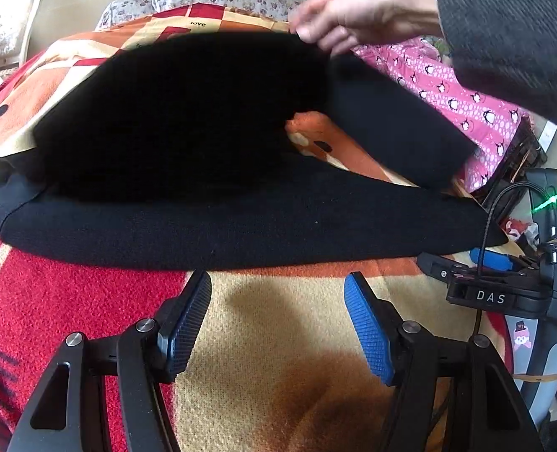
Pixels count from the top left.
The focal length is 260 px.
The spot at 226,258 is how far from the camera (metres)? 0.153
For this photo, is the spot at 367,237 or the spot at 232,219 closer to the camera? spot at 232,219
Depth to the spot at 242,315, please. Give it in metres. 0.131
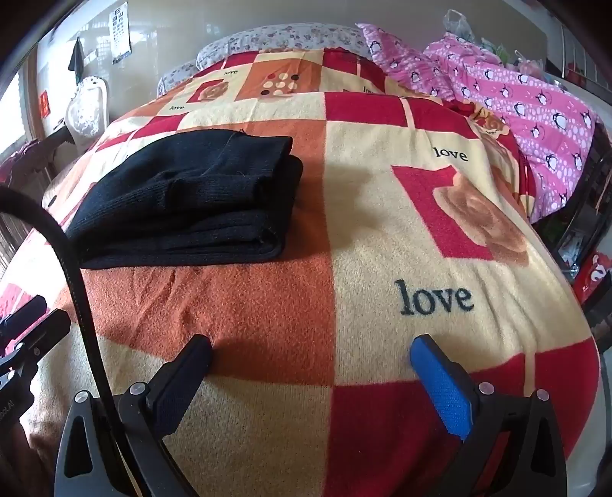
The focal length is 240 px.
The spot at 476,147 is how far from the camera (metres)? 0.259
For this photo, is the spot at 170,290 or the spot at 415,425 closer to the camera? spot at 415,425
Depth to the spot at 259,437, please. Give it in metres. 0.083
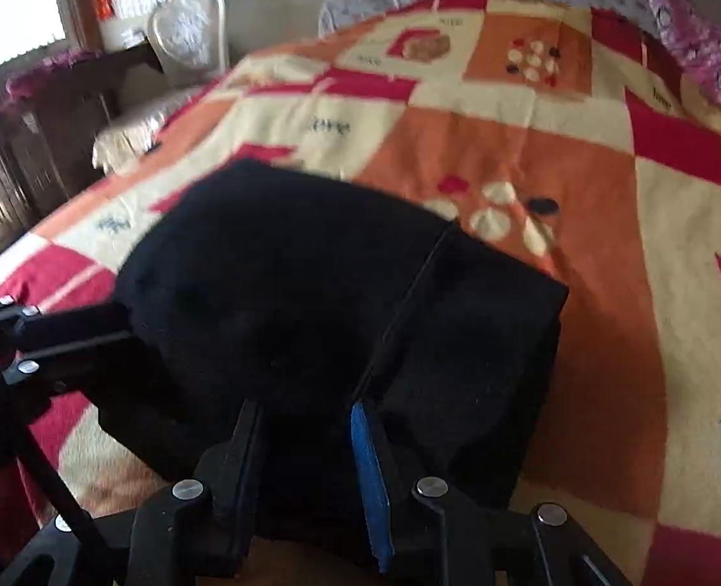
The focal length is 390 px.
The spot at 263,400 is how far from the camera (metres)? 0.113
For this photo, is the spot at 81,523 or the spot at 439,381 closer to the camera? spot at 81,523
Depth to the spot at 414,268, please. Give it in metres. 0.129
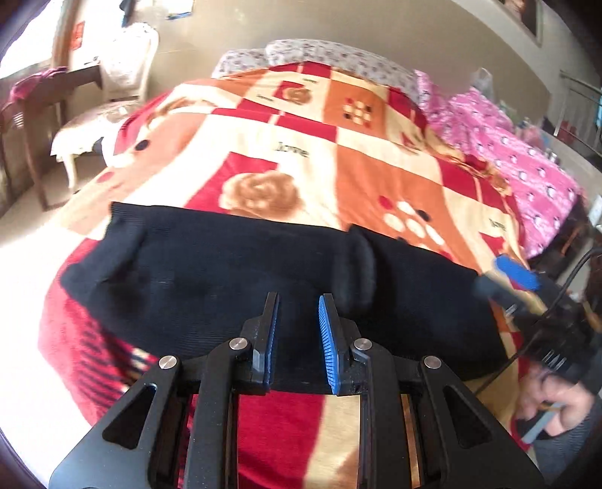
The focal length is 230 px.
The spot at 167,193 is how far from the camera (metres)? 0.252
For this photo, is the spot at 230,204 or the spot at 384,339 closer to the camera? spot at 384,339
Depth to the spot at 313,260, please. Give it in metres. 0.185
